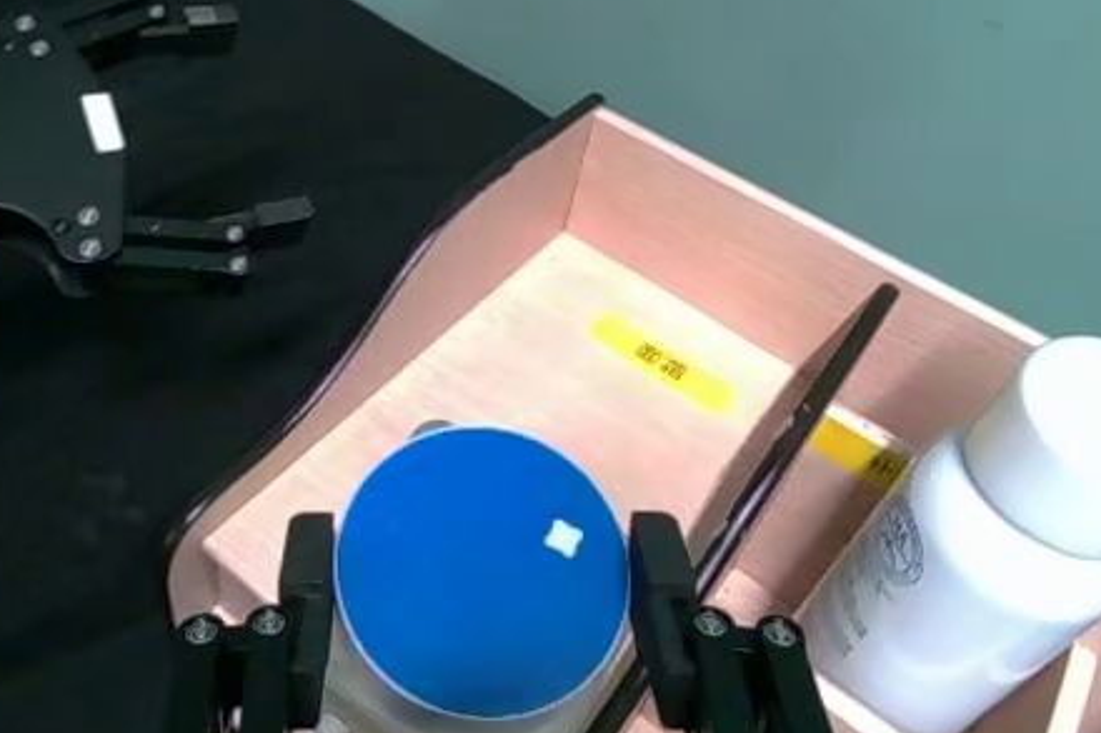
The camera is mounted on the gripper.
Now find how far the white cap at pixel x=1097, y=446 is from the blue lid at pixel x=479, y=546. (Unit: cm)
The distance is about 11.1 cm.

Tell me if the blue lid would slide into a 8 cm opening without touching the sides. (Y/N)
Y

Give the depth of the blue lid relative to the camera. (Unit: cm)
16.1 cm, roughly.

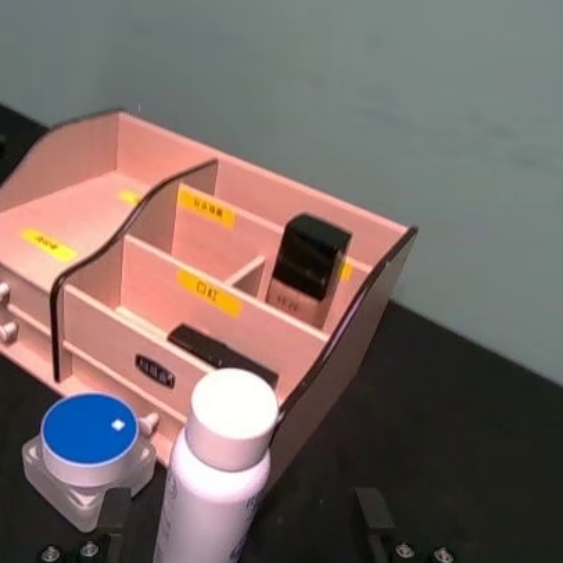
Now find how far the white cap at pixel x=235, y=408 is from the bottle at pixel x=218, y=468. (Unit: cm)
The distance is about 2.6 cm.

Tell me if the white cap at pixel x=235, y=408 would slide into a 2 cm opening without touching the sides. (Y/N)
N

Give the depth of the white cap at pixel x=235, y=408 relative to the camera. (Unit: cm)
21.3 cm, roughly.

